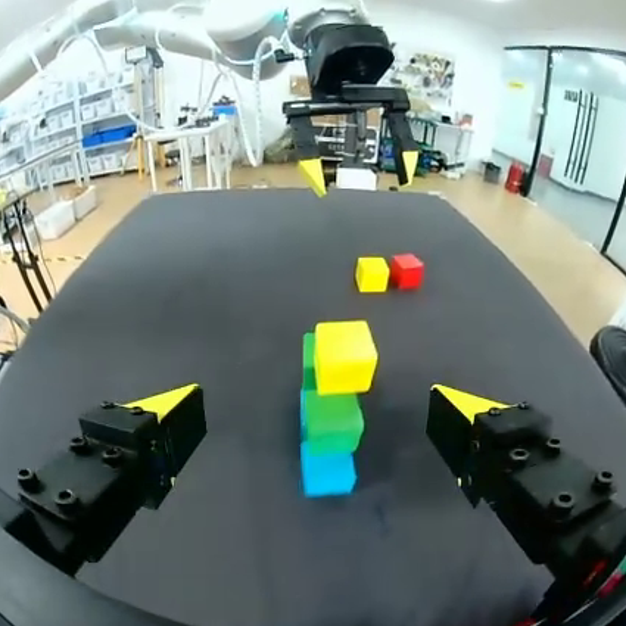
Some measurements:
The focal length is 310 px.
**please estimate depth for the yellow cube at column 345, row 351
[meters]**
0.160

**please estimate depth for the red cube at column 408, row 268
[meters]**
0.354

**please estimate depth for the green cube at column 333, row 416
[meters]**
0.159

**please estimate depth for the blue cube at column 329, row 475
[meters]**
0.157

